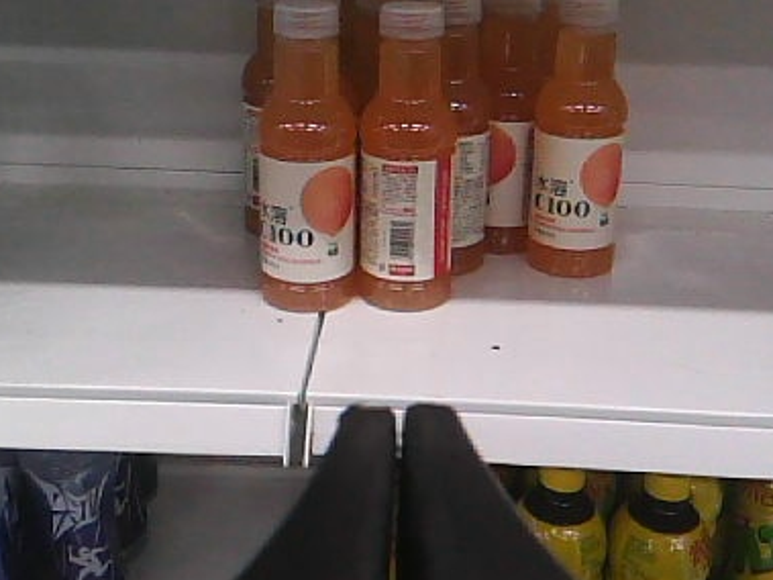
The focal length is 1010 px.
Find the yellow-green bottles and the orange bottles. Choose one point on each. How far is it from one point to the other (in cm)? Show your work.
Yellow-green bottles: pixel (667, 556), depth ≈ 66.1 cm
Orange bottles: pixel (413, 158), depth ≈ 62.7 cm
Difference in the image plane ≈ 30.7 cm
Depth difference = 66.1 − 62.7 = 3.4 cm
Straight-line distance = √(difference in the image plane² + depth difference²) = √(30.7² + 3.4²) = 30.9 cm
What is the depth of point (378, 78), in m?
0.655
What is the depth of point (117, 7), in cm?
83.3
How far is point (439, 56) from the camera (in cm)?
62.0
